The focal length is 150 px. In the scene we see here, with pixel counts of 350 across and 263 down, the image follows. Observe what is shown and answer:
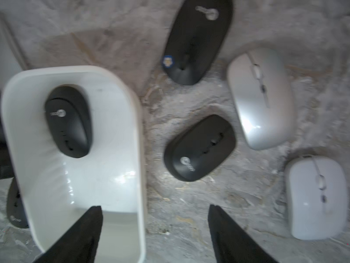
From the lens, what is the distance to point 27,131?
0.162 meters

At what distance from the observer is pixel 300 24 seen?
0.588ft

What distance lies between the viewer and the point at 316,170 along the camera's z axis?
199mm

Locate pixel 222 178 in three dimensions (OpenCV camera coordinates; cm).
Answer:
(6.7, 6.4, 22.5)

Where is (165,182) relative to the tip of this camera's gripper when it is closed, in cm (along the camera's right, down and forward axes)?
(-0.5, 2.4, 13.4)

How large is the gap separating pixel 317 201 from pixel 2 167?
450 millimetres

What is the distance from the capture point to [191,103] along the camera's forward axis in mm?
202

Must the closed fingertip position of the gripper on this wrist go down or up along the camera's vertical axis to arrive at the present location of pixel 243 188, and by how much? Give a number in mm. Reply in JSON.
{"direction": "down", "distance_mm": 27}

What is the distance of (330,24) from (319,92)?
0.214 feet

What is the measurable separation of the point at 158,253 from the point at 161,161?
16.4 cm

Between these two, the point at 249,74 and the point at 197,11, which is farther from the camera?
the point at 249,74

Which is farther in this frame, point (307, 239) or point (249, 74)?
point (307, 239)

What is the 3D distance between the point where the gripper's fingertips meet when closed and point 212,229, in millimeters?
36

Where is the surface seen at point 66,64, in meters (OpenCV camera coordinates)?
(-0.157, -0.091, 0.193)

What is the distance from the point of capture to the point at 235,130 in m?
0.209

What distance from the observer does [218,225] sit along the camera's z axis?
8.8cm

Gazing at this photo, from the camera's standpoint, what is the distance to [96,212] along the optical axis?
0.081 meters

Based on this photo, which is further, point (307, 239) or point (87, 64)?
point (307, 239)

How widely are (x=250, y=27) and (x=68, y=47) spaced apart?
23.6 centimetres

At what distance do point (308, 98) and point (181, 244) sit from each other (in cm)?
26.5

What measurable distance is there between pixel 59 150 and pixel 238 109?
0.813 feet

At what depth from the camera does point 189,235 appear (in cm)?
24.8

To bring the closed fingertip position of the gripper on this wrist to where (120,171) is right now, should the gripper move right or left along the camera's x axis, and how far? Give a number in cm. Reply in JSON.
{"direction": "left", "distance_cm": 7.5}

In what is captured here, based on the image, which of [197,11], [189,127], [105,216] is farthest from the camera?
[105,216]

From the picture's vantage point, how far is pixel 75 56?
0.191m

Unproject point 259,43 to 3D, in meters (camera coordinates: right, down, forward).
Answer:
(0.097, -0.096, 0.185)

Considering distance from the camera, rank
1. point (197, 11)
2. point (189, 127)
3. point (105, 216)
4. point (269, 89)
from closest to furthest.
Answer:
point (197, 11)
point (269, 89)
point (189, 127)
point (105, 216)
